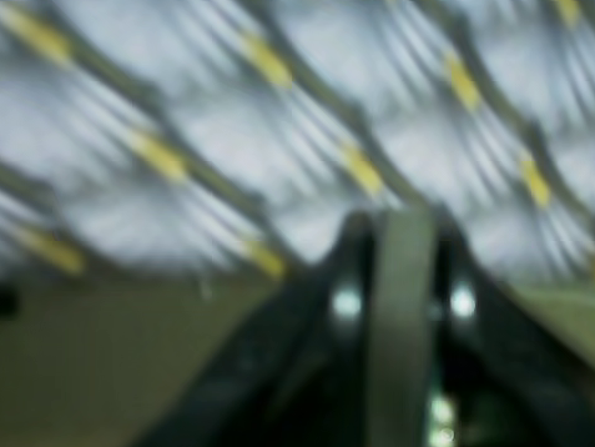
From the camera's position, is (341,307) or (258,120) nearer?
(341,307)

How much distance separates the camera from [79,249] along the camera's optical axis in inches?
5.18

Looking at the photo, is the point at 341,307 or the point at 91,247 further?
the point at 91,247

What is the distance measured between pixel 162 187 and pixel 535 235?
0.077 m

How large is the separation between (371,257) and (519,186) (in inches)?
2.02

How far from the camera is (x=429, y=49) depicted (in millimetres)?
130

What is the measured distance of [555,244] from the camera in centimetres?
14.2

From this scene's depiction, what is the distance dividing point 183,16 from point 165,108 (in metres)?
0.016

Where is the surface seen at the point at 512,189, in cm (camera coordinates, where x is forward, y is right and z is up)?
(13.8, 4.5, 0.7)

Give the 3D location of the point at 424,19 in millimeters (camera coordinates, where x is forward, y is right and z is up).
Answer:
(129, 24, 38)

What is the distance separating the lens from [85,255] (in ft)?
0.434

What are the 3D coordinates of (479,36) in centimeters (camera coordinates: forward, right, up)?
(13.0, 3.5, 3.5)

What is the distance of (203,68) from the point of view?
12.7cm

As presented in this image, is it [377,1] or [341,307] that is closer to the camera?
[341,307]

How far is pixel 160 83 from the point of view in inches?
5.00

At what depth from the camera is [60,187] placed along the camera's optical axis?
0.424 feet

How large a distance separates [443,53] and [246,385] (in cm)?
7.9

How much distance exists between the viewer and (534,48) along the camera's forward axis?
13.2cm

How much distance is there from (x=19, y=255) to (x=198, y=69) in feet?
0.154

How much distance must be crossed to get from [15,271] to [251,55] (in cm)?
5.8

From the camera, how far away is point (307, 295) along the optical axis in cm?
9.9
